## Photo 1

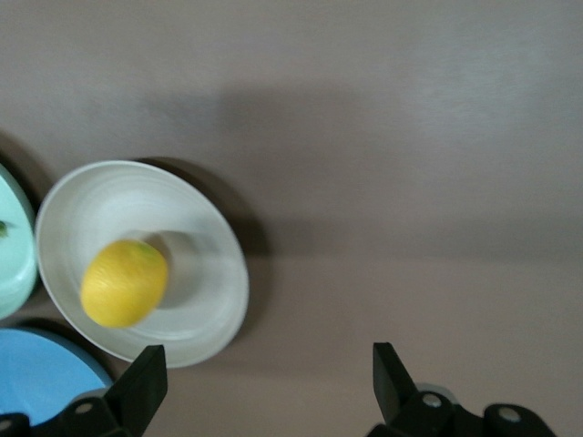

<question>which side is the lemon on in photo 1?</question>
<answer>Left</answer>
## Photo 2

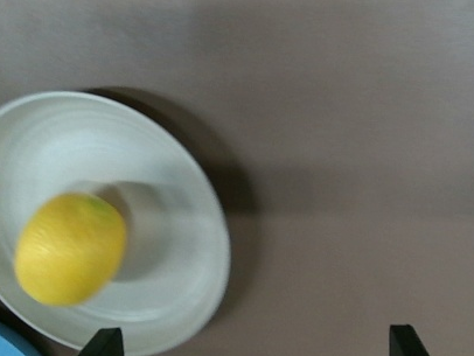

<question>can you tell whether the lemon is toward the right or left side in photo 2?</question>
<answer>Left</answer>
